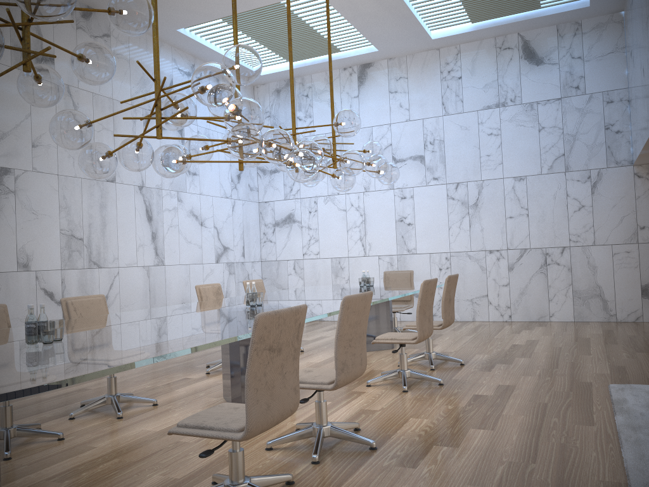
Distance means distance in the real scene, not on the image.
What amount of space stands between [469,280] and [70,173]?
6721mm

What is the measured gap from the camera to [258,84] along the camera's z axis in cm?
1192

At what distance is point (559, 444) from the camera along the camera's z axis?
3515 mm

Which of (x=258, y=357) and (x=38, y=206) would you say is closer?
(x=258, y=357)

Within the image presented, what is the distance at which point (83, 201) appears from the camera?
7750mm

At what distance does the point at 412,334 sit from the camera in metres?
5.44

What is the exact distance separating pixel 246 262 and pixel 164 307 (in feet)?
19.9

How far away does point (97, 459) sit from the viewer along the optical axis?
11.9 ft

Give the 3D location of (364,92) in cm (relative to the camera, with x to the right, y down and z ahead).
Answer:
(78, -293, 1094)

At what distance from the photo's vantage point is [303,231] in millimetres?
11474

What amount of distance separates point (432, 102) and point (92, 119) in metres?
5.87

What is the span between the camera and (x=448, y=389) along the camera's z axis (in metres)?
5.09

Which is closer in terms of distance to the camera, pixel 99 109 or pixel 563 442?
pixel 563 442

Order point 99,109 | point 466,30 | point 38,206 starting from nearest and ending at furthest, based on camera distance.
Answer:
1. point 38,206
2. point 99,109
3. point 466,30

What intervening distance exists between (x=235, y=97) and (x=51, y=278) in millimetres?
4374

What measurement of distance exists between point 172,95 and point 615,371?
486 centimetres

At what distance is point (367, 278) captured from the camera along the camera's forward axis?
24.6 ft

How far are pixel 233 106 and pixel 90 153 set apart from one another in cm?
120

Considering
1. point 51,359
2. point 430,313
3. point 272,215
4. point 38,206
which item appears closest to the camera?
point 51,359

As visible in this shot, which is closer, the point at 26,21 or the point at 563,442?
the point at 26,21

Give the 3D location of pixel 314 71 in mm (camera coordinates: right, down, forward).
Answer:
(-197, -3444, 11249)

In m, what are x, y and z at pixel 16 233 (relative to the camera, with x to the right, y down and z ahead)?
(-3.74, -0.13, 6.82)

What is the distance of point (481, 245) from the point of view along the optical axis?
9978 millimetres
